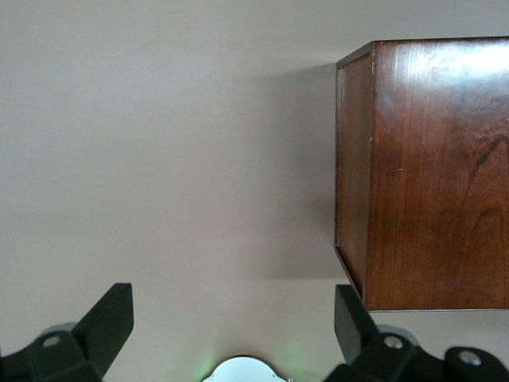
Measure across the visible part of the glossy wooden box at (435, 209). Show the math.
True size ≈ 33.7 cm
Edges: (435, 39), (435, 308)
Apparent size = 308 - 39 = 269 px
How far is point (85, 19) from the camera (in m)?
0.593
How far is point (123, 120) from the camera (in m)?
0.624
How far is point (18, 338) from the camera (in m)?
0.712
